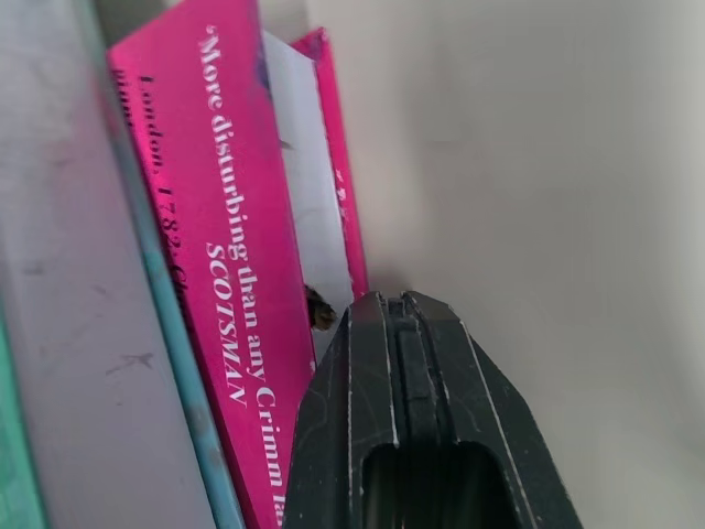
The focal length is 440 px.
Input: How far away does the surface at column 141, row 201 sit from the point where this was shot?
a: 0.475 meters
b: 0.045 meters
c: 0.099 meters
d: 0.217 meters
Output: c
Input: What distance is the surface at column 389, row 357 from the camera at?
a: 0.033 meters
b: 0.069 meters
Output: b
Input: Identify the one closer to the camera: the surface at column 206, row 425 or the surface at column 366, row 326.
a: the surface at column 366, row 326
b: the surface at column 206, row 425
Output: a
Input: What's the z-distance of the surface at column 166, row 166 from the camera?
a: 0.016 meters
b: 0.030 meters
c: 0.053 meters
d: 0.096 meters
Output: d
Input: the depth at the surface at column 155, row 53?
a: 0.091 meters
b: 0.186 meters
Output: a
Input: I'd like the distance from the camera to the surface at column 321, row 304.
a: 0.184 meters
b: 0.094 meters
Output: b
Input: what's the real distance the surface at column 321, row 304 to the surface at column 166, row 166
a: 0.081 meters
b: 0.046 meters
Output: b
